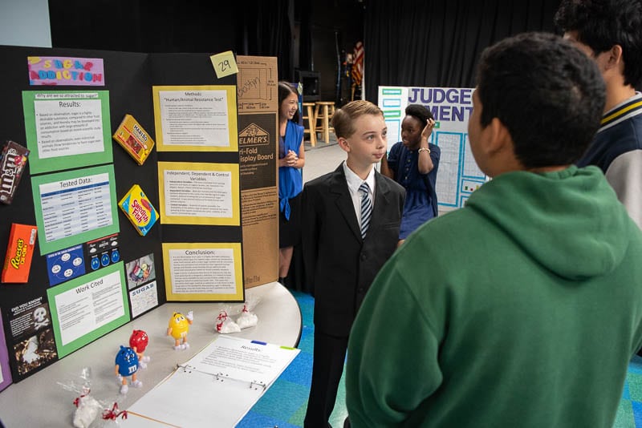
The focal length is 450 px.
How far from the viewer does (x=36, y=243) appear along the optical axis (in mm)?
1048

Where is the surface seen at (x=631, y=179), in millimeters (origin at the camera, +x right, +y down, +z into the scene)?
(730, -80, 1051)

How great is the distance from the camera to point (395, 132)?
3906 mm

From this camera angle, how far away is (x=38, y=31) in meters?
3.54

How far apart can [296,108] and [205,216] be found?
1.72 metres

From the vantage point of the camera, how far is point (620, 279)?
2.04 ft

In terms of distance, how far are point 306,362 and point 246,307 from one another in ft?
4.64

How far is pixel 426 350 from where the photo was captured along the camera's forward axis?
1.89ft

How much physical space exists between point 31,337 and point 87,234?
10.9 inches

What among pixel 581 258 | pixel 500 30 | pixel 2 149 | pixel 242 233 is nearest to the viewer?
pixel 581 258

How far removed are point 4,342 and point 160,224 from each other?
0.51 metres

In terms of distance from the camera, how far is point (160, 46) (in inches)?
178

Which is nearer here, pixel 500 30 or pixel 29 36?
pixel 29 36

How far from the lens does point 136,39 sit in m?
4.20

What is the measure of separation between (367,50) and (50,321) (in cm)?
600

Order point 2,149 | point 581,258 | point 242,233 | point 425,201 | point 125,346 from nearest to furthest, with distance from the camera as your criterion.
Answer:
point 581,258 → point 2,149 → point 125,346 → point 242,233 → point 425,201

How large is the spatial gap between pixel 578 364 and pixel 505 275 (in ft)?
0.64

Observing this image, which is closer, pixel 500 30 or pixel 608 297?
pixel 608 297

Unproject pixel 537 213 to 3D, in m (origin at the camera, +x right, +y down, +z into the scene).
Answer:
(0.27, 0.00, 0.57)

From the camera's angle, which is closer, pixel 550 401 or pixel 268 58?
pixel 550 401

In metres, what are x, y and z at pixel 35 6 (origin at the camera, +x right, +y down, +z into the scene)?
(-2.20, -1.60, 3.46)

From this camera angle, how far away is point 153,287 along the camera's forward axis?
139cm

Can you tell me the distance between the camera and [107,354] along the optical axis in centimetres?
117
